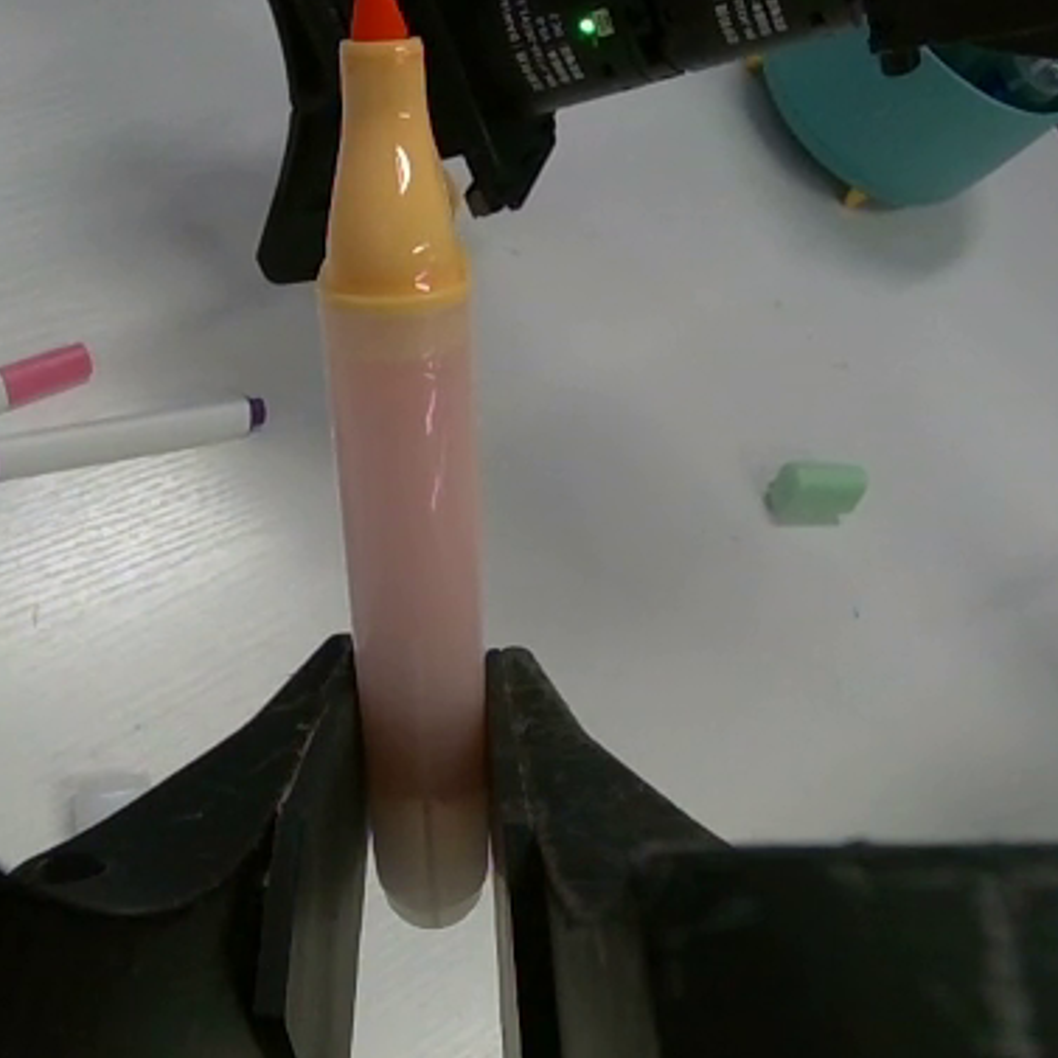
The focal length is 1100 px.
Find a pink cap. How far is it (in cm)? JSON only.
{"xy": [51, 371], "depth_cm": 36.3}
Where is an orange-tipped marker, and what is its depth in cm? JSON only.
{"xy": [374, 7], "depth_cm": 10.6}
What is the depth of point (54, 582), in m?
0.348
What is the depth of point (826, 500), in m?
0.479
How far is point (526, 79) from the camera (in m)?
0.317
